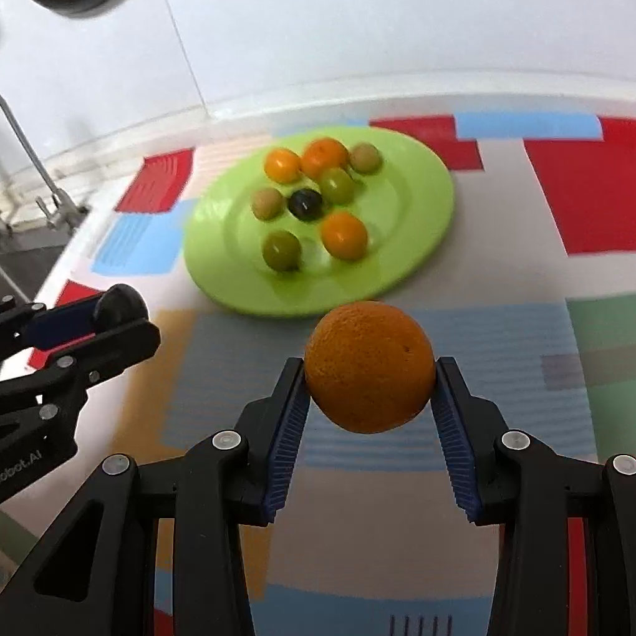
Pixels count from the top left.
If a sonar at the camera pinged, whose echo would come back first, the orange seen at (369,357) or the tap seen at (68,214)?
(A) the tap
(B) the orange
B
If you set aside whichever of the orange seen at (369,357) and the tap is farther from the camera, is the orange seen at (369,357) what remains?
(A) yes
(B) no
A
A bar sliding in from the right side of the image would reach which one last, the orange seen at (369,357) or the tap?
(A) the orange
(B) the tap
B
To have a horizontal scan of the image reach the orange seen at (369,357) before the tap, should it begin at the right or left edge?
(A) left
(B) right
B
